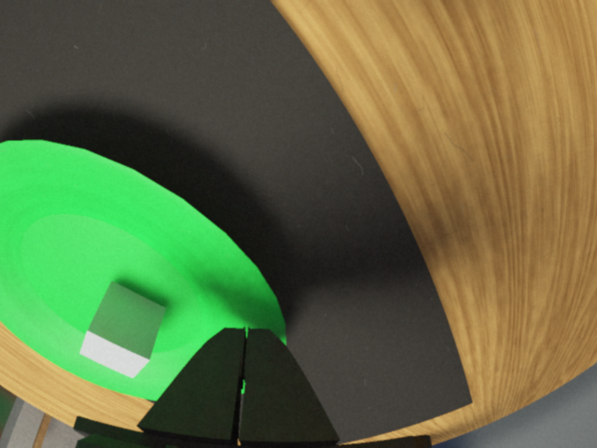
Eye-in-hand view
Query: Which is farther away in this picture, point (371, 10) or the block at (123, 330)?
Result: The block at (123, 330)
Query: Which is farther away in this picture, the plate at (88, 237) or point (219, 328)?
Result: Point (219, 328)
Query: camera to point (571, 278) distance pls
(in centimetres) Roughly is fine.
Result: 15 centimetres
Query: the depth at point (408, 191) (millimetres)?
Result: 109 millimetres
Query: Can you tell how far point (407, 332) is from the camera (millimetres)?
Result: 160 millimetres
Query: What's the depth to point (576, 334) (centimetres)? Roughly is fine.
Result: 21 centimetres
